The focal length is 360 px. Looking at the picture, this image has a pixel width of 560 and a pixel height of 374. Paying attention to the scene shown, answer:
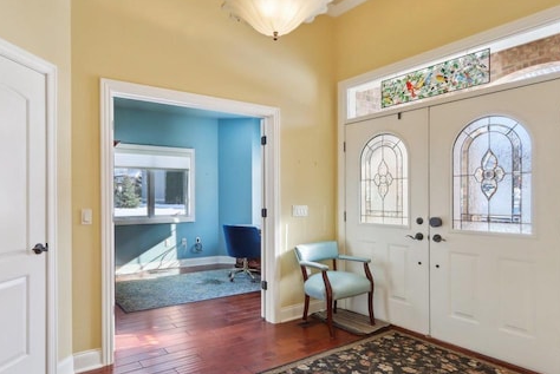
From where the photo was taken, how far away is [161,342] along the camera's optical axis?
316 centimetres

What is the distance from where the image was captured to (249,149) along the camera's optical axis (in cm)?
669

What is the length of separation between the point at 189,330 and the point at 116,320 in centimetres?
91

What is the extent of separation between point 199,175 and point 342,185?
3499mm

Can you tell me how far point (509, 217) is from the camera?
9.49 ft

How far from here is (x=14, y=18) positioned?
2.11 m

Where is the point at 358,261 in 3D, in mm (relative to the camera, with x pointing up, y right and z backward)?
(-777, 806, -3766)

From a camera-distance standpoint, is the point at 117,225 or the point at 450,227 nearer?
the point at 450,227

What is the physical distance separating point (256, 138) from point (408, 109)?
11.5ft

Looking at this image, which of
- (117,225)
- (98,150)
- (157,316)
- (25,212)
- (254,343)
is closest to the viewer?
(25,212)

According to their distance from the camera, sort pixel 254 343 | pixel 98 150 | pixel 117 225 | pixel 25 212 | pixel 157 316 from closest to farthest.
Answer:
pixel 25 212 < pixel 98 150 < pixel 254 343 < pixel 157 316 < pixel 117 225

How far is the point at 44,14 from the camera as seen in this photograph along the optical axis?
2.34 m

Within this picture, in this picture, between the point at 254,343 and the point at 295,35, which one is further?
the point at 295,35

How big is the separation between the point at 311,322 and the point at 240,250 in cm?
214

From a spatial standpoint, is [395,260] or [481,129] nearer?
[481,129]

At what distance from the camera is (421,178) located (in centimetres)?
343

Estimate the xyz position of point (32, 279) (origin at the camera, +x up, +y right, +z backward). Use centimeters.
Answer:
(-61, -164, -223)

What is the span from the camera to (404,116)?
3.56 meters

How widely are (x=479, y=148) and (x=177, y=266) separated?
5.26 m

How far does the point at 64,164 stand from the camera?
2.49 metres

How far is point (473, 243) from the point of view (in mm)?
3077

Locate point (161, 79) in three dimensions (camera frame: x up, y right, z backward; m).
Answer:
(0.93, -1.03, -3.02)

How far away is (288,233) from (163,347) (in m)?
1.65
